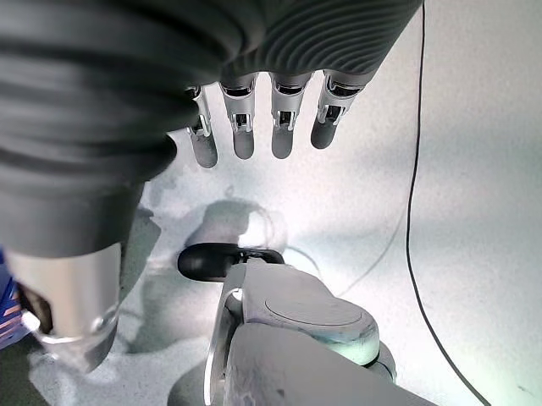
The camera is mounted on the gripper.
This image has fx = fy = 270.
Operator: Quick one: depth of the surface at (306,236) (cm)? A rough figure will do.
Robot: The camera is 54 centimetres from the surface at (306,236).
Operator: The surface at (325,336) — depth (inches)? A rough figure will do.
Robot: I'd estimate 5 inches.
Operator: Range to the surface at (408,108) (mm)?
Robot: Roughly 556 millimetres.
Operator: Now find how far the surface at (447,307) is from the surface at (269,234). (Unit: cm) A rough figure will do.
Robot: It comes to 39 centimetres.
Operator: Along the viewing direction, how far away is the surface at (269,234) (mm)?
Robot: That's 532 millimetres.
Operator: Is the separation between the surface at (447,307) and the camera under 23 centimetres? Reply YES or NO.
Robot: NO.
